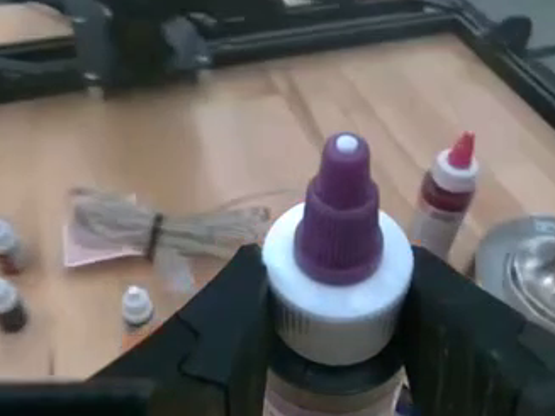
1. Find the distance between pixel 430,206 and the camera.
Close to 37.1 centimeters.
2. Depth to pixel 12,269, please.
Estimated at 38.7 centimeters.
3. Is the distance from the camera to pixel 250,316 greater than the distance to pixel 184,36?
Nope
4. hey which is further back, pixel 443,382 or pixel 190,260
Pixel 190,260 lies farther out.
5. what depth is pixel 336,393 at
It's about 9.9 centimeters away.
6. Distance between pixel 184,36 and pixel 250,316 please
Approximately 52.3 centimeters.
